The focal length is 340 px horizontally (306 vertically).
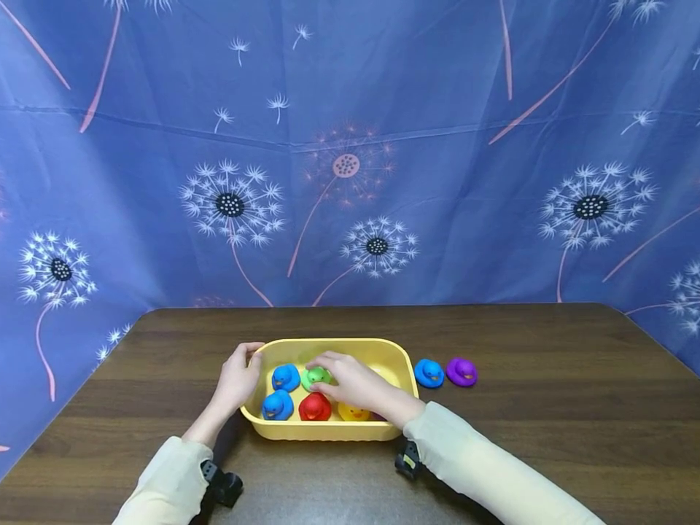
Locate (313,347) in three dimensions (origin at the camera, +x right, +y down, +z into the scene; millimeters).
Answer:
(-64, 162, 582)

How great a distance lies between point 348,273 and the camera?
2.253 feet

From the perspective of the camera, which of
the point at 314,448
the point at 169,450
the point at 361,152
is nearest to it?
the point at 169,450

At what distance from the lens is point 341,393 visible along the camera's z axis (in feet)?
1.492

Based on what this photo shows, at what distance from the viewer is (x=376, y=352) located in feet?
1.876

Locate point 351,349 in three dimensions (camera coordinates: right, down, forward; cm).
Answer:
(0.2, 16.5, 58.2)

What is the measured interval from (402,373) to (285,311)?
308 mm

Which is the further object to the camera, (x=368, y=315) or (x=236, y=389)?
(x=368, y=315)

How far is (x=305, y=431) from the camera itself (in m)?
0.442

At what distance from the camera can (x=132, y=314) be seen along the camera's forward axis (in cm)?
68.4

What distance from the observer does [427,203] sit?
59.0 cm

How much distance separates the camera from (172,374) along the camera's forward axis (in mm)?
560

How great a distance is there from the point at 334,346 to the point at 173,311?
0.404 metres

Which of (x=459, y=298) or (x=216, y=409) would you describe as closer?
(x=216, y=409)

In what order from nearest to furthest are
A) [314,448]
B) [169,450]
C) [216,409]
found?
1. [169,450]
2. [216,409]
3. [314,448]

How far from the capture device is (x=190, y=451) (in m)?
0.357

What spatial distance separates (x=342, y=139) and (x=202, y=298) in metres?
0.484

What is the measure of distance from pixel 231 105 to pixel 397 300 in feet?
1.683

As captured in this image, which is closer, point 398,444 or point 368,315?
point 398,444

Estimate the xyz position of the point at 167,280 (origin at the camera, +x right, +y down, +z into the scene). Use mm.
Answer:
(-381, 42, 682)

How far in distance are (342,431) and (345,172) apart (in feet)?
1.368

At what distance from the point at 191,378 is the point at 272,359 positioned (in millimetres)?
144

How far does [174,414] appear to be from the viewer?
50.6 cm
